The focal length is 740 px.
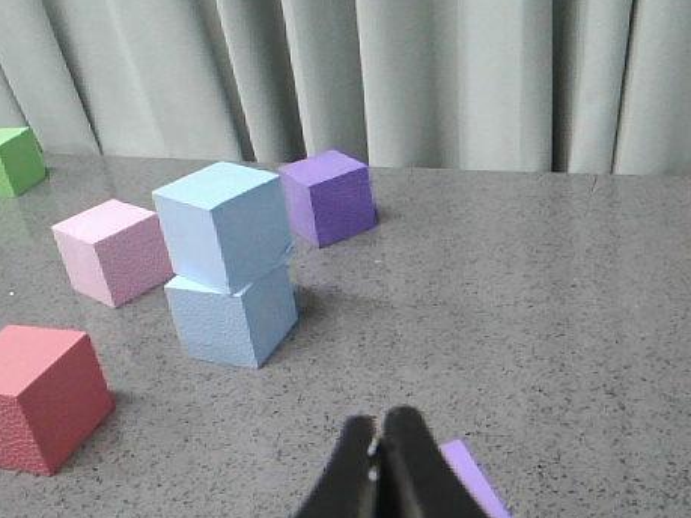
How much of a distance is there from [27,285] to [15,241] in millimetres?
102

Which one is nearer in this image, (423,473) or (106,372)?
(423,473)

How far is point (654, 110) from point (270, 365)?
42.4cm

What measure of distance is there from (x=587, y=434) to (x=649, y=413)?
0.040 metres

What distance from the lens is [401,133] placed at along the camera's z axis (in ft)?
2.581

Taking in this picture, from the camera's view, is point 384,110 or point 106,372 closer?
point 106,372

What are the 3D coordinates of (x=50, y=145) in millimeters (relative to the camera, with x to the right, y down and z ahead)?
(-373, -144, 963)

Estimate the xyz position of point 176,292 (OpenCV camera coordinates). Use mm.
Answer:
(-111, 22, 495)

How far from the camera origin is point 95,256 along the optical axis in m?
0.579

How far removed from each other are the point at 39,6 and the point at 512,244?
2.037 ft

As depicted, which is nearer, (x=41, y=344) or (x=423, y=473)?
(x=423, y=473)

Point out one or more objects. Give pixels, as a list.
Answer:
- purple cube (479, 485)

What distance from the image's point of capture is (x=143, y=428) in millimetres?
466

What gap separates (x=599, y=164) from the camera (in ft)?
2.342

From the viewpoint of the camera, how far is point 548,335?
49.5 cm

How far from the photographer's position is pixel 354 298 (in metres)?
0.567

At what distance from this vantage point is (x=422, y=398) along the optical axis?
455 millimetres

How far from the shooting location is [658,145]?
2.250 feet
